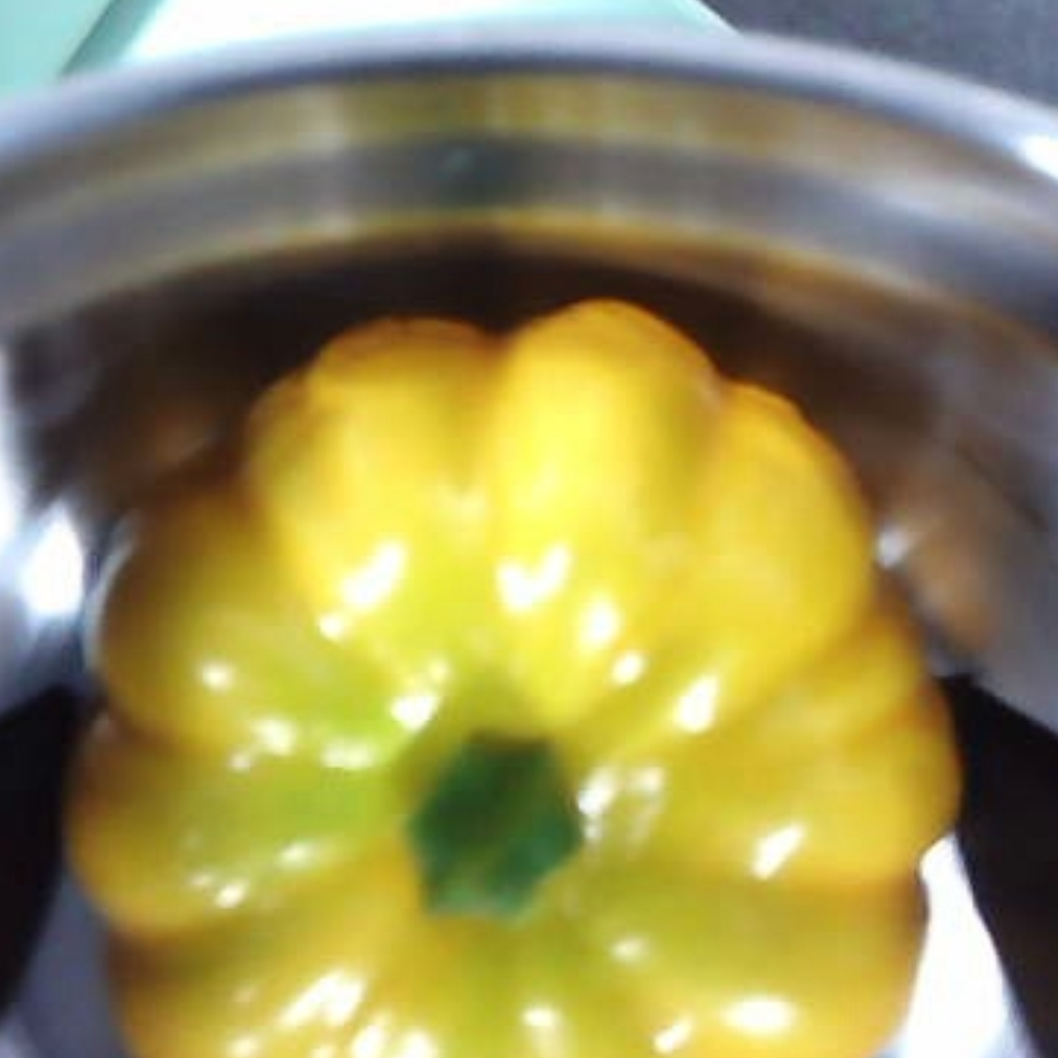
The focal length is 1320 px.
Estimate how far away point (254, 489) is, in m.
0.097
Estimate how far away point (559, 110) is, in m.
0.121
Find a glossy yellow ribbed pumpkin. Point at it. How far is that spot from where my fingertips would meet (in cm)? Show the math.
Where the fingertips would meet: pixel (518, 727), depth ≈ 12.3 cm
Glossy yellow ribbed pumpkin: pixel (512, 859), depth ≈ 8.9 cm
Ahead = object depth − fingertip depth = 8.9 − 12.3 = -3.4 cm
Right of the fingertips ≈ -0.1 cm
Down from the fingertips ≈ 0.0 cm
Total distance = √(ahead² + right² + down²) = √((-3.4)² + (-0.1)² + 0.0²) = 3.4 cm
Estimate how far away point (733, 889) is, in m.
0.093
